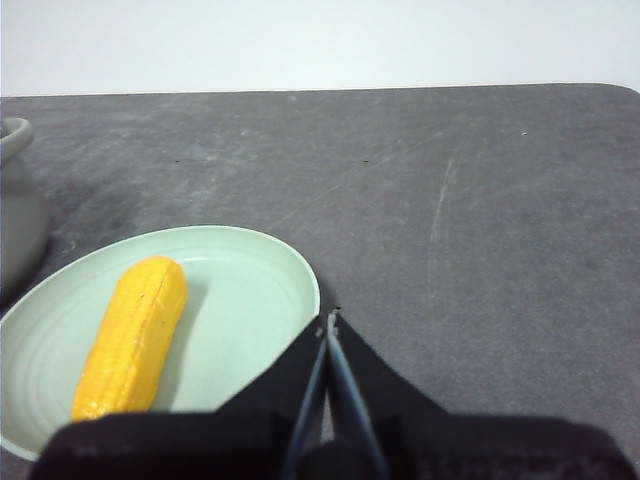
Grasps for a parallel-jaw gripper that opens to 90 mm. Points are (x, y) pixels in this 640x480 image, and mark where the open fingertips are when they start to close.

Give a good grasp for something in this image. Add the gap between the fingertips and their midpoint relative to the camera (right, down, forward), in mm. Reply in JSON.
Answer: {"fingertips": [[85, 353], [198, 337]], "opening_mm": 67, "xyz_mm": [-114, 66, 278]}

